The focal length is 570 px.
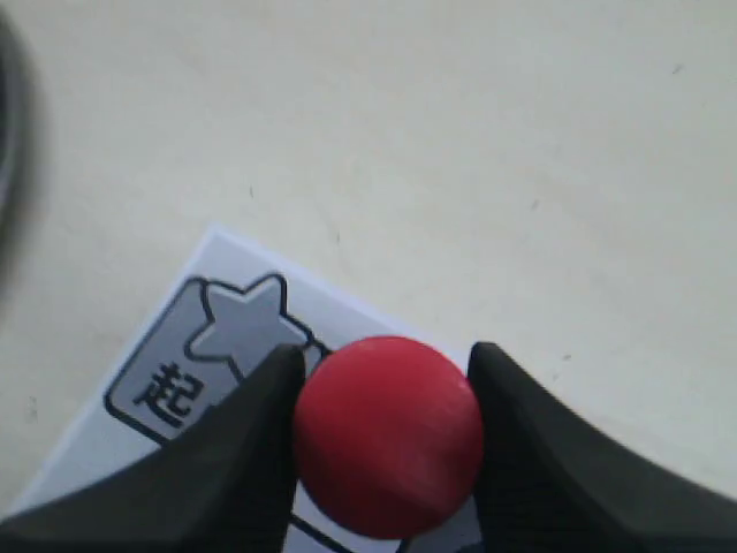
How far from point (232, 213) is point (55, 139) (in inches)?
2.78

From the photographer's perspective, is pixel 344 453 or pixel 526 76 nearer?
pixel 344 453

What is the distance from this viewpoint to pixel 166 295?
186 millimetres

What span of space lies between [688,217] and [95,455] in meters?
0.207

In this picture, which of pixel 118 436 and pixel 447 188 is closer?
pixel 118 436

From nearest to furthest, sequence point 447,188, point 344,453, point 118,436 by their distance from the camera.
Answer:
point 344,453 → point 118,436 → point 447,188

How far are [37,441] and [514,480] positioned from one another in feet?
0.490

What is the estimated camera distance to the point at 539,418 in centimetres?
8.4

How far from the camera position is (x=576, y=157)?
0.676ft

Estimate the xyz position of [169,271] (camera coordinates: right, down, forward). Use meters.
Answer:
(-0.065, 0.006, 0.189)

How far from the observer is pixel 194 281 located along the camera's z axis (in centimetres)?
18.8

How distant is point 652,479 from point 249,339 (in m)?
0.135

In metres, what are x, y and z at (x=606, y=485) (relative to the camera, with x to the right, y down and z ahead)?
(0.027, 0.026, 0.065)

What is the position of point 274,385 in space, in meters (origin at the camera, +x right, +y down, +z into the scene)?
(-0.015, 0.022, 0.094)

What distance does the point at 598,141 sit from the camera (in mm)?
208

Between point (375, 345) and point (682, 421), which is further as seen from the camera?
point (682, 421)

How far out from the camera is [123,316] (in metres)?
0.184

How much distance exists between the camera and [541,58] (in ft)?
0.724

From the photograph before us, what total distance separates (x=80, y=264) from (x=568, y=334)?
162mm

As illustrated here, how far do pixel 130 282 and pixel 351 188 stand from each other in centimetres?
8.0

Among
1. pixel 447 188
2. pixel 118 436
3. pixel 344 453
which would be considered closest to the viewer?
pixel 344 453

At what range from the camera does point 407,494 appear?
0.098 meters

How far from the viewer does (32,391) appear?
0.577ft
